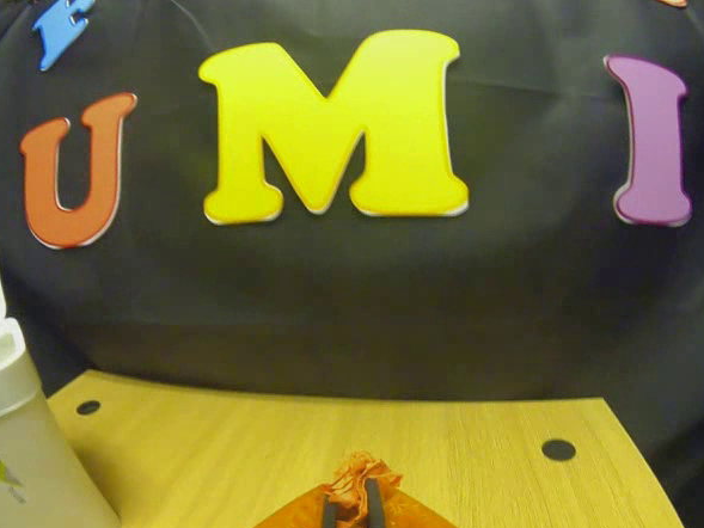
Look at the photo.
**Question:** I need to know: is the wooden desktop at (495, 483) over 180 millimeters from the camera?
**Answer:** Yes.

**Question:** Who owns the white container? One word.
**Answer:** Unknown

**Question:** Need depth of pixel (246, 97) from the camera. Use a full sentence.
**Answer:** The distance from the camera to pixel (246, 97) is 508 millimeters.

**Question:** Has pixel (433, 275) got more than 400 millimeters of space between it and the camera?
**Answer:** Yes.

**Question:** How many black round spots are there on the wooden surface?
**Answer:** There are two black round spots on it.

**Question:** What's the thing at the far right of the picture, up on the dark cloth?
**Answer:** It's a purple letter I.

